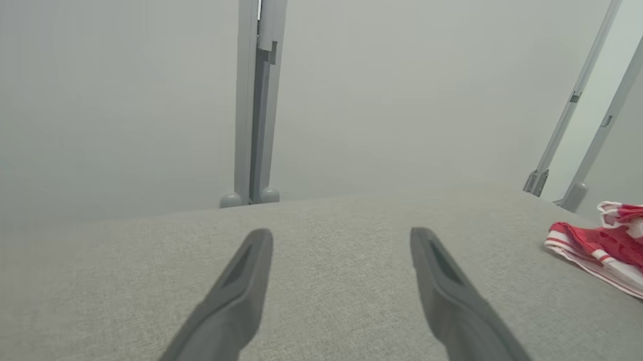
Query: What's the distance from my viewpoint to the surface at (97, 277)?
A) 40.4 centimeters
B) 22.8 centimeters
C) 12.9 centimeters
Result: B
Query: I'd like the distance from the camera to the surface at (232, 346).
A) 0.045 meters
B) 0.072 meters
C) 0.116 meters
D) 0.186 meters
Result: B
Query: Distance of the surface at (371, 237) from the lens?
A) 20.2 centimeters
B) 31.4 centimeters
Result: B
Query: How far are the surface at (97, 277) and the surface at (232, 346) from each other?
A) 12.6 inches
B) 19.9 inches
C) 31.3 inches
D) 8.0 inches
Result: D
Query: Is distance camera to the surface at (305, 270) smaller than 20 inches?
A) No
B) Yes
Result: B
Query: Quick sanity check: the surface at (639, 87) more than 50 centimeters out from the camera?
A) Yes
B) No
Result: A
